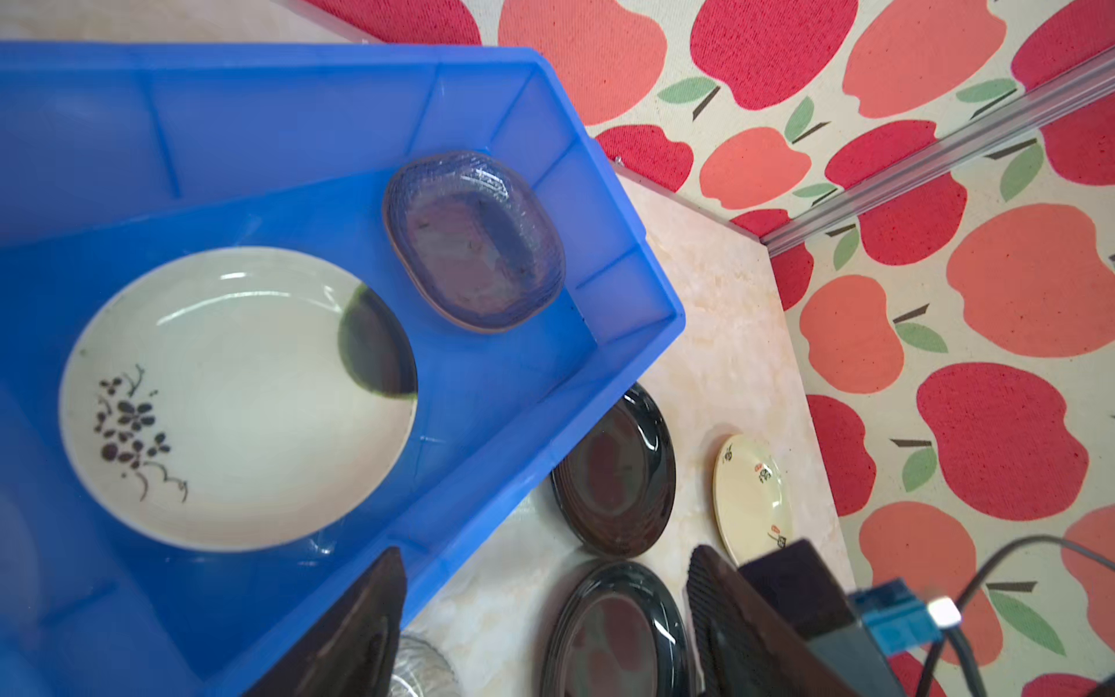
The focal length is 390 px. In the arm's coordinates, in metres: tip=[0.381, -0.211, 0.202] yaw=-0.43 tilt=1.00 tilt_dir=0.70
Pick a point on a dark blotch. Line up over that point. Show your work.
Dark blotch: pixel (377, 347)
Spot straight below the gripper: (412, 546)
Error right in the image ~ -0.020 m
Error up in the image ~ 0.108 m
Image right, in the arm's axes = (cos(yaw), sin(yaw)) = (cos(-0.43), sin(-0.43)) = (0.909, -0.417)
Image up, in the arm's axes = (-sin(yaw), cos(yaw)) = (0.417, 0.909)
Move = error right * image right + error up * image up = -0.020 * (0.909, -0.417) + 0.108 * (0.417, 0.909) = (0.027, 0.107) m
Target = tip + move = (0.381, -0.211) + (0.027, 0.107) = (0.408, -0.104) m
Length of the move = sqrt(0.027**2 + 0.107**2) = 0.110 m
Lined up to begin with (within 0.02 m)? 0.110 >= 0.02, so no
